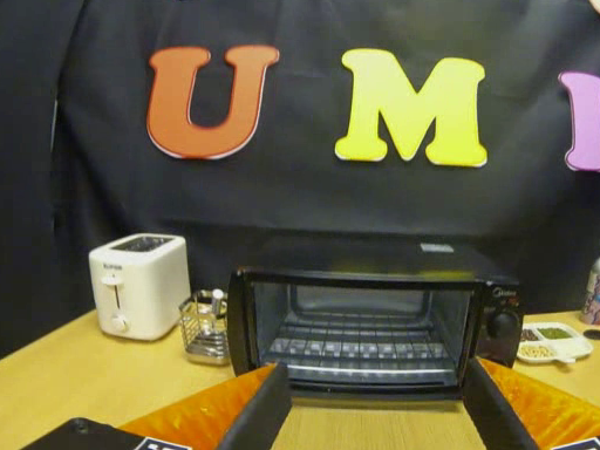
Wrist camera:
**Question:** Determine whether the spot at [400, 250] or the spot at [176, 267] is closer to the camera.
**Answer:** the spot at [400, 250]

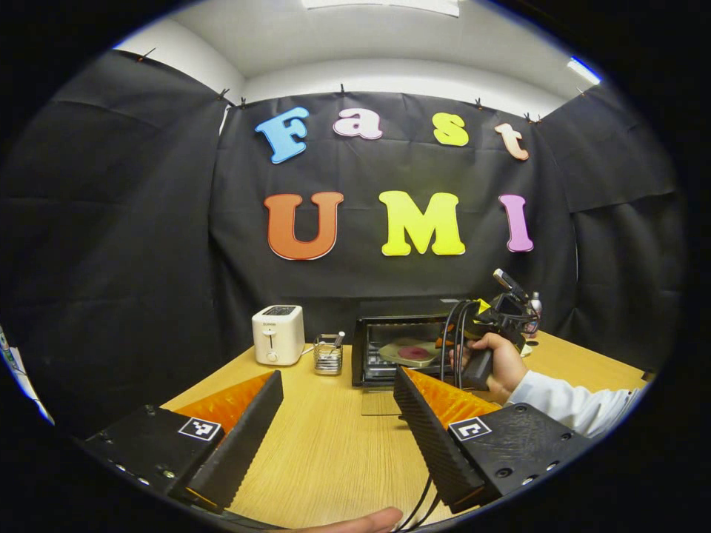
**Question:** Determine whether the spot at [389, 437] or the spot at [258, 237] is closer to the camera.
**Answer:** the spot at [389, 437]

